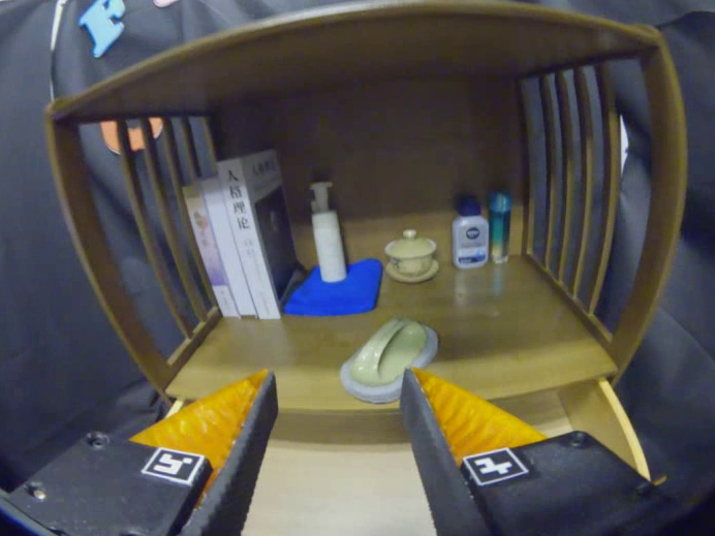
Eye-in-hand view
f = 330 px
the lidded cup at pixel (x=411, y=255) distance from viewpoint	52.7 cm.
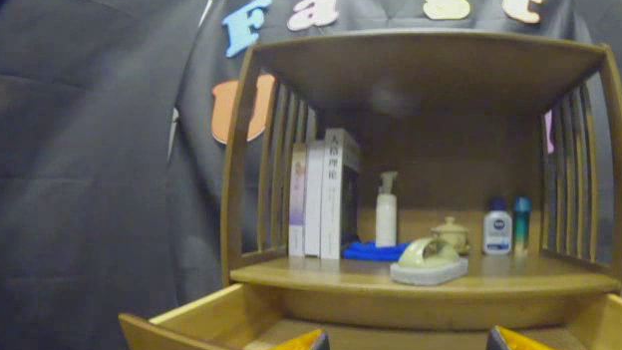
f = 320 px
the counter at pixel (x=524, y=275) distance from viewpoint	35.4 cm.
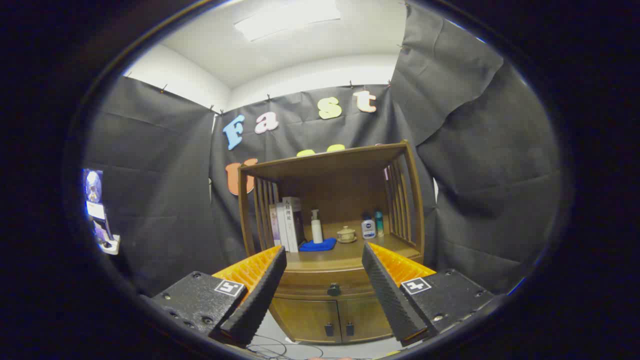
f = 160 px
the small lidded cup at pixel (x=346, y=234) distance from viewpoint	69.0 cm.
